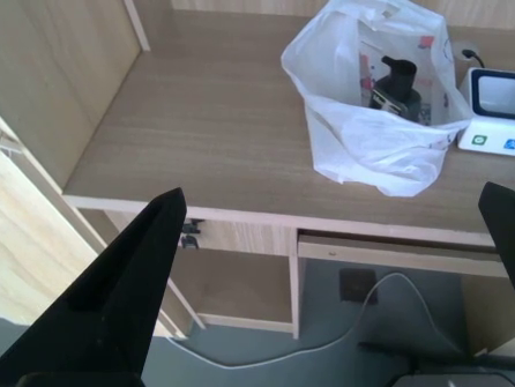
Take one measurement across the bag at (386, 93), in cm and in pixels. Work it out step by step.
Actual span ≈ 21.6 cm
Edge pixels: (306, 117), (454, 74)
Apparent span = √((454 - 306)² + (117 - 74)²) = 154 px
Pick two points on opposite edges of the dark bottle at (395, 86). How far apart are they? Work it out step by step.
Actual span ≈ 5.0 cm
Edge pixels: (377, 81), (417, 93)
Apparent span = √((417 - 377)² + (93 - 81)²) = 42 px
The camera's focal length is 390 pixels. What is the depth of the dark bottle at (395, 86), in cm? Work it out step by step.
Distance = focal length · actual span / apparent span = 390 · 5.0 / 42 = 46.4 cm
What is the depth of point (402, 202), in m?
0.50
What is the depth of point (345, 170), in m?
0.47
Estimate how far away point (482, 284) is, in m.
1.01
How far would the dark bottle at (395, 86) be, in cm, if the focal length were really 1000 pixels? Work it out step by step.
Distance = focal length · actual span / apparent span = 1000 · 5.0 / 42 = 119.0 cm
